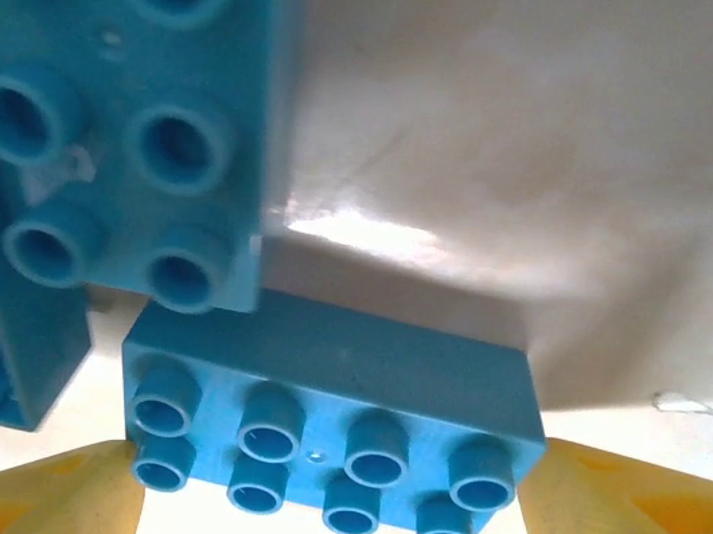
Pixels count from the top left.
camera depth of the long blue lego at (328, 440): 82 mm
more distant: pixel (327, 149) or pixel (662, 429): Pixel (662, 429)
pixel (579, 350) / the long blue lego at (328, 440) distance: 45 mm
depth of pixel (579, 350): 91 mm
lens-to-pixel (507, 397) distance: 83 mm
true distance pixel (622, 176) to pixel (327, 149): 40 mm
pixel (361, 518) depth (from camera): 90 mm
